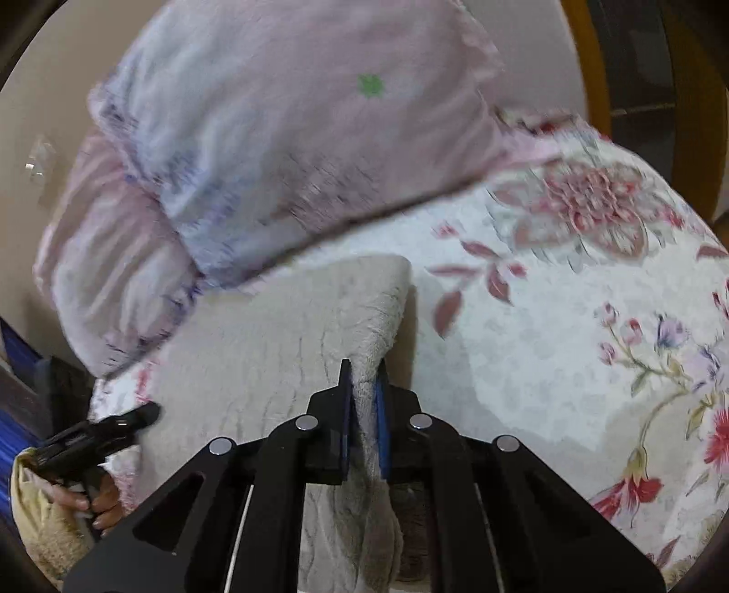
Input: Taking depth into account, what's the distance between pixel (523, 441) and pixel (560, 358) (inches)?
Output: 2.1 in
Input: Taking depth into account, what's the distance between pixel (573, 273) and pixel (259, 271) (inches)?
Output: 13.1 in
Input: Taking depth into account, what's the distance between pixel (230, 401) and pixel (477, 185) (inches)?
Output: 11.3 in
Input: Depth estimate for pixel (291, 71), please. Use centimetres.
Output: 17.7 cm
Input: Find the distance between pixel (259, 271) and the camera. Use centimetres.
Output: 33.7 cm
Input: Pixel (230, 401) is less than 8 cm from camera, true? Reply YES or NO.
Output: NO
